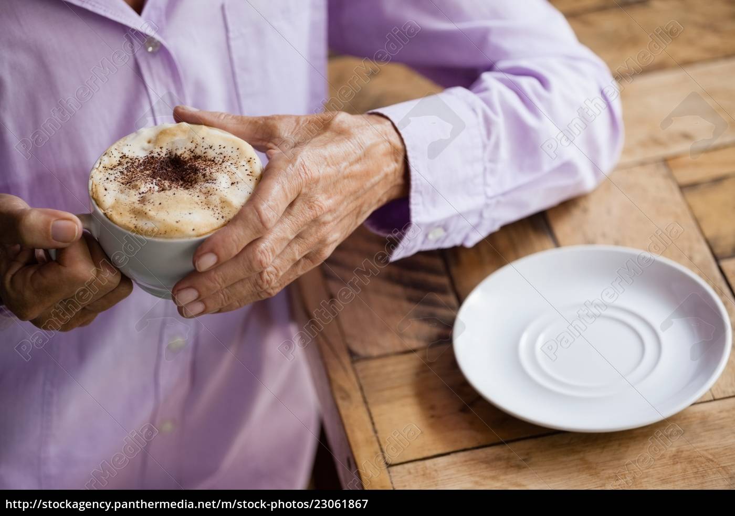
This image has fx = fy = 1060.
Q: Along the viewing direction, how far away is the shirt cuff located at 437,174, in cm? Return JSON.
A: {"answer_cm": 67.9}
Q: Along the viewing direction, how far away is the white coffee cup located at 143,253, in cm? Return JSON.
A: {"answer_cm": 55.0}
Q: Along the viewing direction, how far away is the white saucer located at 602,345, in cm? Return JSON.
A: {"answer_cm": 62.7}
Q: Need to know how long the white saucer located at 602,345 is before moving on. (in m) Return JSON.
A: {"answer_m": 0.165}
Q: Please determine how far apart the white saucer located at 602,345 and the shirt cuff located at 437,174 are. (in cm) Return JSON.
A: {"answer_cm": 15.1}
